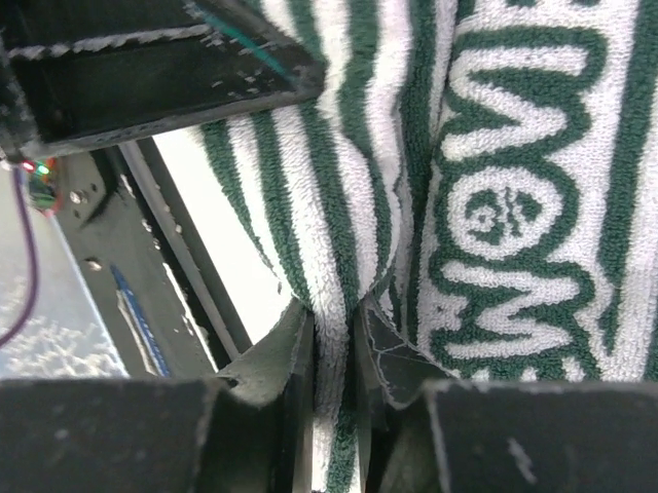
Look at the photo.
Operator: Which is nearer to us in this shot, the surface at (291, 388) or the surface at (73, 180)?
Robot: The surface at (291, 388)
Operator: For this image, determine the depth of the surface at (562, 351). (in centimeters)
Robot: ~15.4 cm
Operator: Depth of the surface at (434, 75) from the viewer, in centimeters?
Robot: ~15.1 cm
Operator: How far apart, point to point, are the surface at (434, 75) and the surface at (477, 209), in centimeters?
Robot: ~4.8 cm
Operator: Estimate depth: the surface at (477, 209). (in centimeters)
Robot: ~15.4 cm
